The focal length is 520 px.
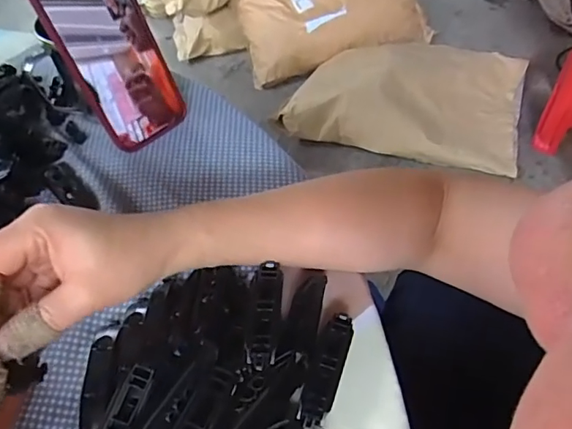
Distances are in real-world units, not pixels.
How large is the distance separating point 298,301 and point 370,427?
0.092 meters

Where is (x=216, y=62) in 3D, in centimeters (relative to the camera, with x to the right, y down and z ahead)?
(-27.2, -60.3, 216.0)

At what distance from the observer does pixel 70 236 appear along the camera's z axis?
28.3 cm

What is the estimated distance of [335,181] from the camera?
363 millimetres

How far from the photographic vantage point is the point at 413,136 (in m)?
1.594

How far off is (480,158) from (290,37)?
0.807 meters

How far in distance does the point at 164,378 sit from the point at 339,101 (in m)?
1.382

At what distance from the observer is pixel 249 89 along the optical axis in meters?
1.977

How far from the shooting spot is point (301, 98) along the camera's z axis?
65.94 inches

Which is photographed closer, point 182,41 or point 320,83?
point 320,83

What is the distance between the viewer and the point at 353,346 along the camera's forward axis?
341 millimetres

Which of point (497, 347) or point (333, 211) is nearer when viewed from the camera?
point (333, 211)

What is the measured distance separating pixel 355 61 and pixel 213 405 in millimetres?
1626

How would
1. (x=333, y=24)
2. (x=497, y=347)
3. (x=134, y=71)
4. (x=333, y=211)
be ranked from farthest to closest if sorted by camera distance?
(x=333, y=24), (x=134, y=71), (x=497, y=347), (x=333, y=211)

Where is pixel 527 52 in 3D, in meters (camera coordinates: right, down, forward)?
(0.957, -0.637, 2.055)

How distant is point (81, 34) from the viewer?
1.450 ft

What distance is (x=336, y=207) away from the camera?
34.8cm

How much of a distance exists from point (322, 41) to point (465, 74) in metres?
0.521

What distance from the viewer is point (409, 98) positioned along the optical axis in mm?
1637

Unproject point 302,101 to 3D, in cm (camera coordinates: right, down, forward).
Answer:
(5.6, -35.1, 166.2)

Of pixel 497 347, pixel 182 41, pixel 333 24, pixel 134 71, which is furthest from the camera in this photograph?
pixel 182 41

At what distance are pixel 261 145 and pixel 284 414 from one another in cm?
26.3
